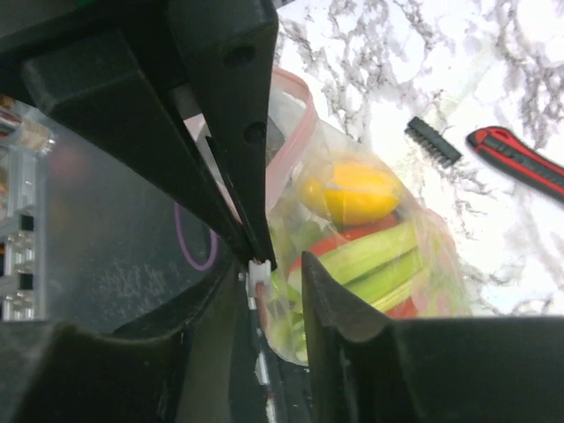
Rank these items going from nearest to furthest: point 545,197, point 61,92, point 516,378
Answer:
1. point 516,378
2. point 61,92
3. point 545,197

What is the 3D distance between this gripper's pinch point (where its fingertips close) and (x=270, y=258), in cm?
0.7

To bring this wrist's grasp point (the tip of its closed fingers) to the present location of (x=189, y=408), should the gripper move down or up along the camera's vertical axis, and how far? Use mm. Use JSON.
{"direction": "down", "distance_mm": 20}

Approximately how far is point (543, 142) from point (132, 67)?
46.4cm

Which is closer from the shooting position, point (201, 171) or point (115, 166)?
point (201, 171)

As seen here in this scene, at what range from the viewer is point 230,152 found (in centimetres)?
10.9

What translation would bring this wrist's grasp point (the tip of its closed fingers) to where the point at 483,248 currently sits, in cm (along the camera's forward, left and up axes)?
(24.3, -23.4, -2.0)

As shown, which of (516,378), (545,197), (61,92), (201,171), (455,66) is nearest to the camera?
(516,378)

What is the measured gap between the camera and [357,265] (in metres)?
0.213

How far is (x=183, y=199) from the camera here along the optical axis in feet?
0.376

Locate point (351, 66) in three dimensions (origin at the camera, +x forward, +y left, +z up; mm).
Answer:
(501, -97, 214)

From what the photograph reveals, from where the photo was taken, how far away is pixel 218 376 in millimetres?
90

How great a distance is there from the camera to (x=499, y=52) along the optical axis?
1.412 ft

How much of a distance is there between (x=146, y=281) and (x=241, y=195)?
48.8cm

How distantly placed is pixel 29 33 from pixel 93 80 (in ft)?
0.041

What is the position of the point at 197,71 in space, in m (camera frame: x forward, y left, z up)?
(0.075, 0.019, 0.031)

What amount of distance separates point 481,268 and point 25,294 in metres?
0.752

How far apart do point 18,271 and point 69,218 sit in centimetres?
14.3

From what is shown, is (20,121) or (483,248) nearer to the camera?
(483,248)

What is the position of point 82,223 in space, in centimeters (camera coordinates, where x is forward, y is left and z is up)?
(63.5, 37.3, -1.9)

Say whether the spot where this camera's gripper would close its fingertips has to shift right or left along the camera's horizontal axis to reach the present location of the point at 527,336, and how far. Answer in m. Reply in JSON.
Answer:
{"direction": "right", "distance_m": 0.029}

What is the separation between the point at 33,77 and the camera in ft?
0.213

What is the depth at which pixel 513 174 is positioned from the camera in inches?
15.37

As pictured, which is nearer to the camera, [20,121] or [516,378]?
[516,378]

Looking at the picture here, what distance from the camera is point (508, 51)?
42.7 centimetres

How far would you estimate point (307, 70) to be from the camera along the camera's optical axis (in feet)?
1.725

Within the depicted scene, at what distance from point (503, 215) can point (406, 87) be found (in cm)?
20.6
